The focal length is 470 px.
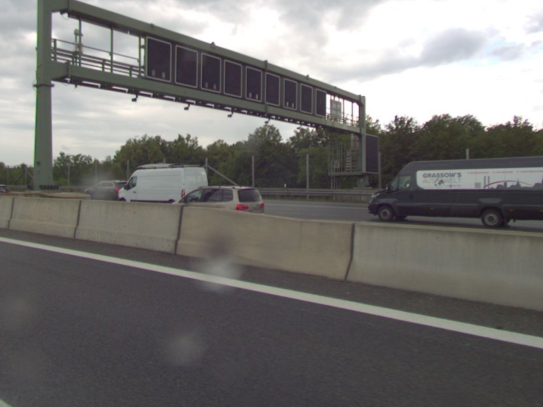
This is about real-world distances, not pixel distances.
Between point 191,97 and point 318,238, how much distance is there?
1675 cm

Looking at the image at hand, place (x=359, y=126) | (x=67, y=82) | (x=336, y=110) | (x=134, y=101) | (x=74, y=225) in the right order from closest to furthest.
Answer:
(x=74, y=225) < (x=67, y=82) < (x=134, y=101) < (x=336, y=110) < (x=359, y=126)

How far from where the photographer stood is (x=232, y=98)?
2553 centimetres

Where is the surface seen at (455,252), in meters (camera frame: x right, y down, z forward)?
(2.25, 0.57, 6.12)

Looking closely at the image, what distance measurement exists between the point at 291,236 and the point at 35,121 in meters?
13.0

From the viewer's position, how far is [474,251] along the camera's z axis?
19.6 ft

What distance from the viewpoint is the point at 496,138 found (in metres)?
64.0

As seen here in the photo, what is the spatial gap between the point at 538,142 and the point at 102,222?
69.1 meters

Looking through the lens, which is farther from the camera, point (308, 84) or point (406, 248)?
point (308, 84)

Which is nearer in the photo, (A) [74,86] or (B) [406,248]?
(B) [406,248]

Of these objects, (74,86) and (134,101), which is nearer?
(74,86)

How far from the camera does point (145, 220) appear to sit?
939 cm

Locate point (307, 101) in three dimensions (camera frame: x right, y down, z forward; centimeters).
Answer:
(237, -659, 3125)

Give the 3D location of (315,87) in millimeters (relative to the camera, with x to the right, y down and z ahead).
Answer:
(2943, -7716, 32055)

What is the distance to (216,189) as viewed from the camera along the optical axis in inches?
681

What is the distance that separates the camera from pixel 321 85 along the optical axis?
3268 centimetres

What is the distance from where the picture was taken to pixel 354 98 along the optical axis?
121 ft

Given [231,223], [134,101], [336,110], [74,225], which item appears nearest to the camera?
[231,223]

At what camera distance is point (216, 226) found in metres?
8.26

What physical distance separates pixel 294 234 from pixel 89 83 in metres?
14.0

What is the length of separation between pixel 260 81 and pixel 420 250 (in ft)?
72.6

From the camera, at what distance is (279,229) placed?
7.57m

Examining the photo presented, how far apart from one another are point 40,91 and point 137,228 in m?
9.78
